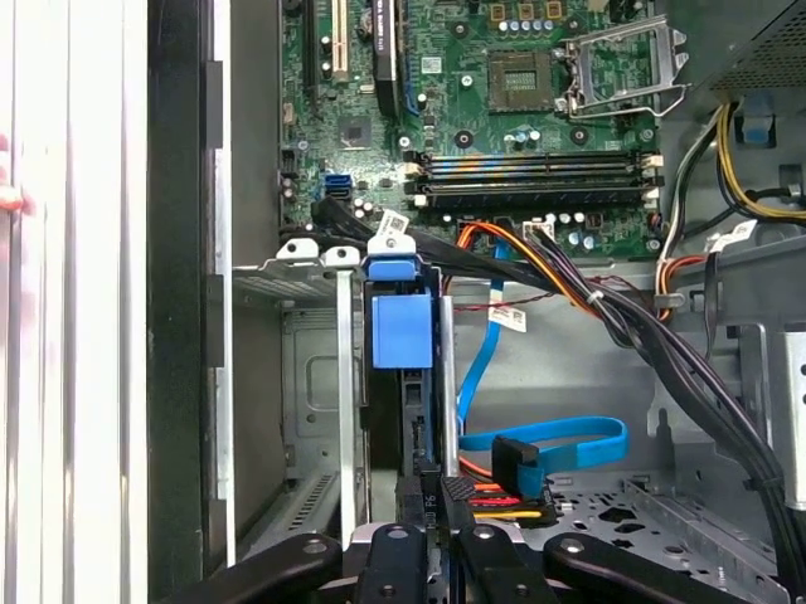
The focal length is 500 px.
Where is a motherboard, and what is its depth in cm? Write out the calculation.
Pixel: (430, 107)
Opposite edges: (282, 130), (656, 130)
Size in the image = 656 − 282 = 374 px
Actual size ≈ 24.6 cm
Depth = focal length × actual size ÷ size in the image = 500 × 24.6 ÷ 374 = 32.9 cm
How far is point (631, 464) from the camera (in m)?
0.331
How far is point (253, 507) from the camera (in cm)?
24.4
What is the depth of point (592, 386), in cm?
33.5
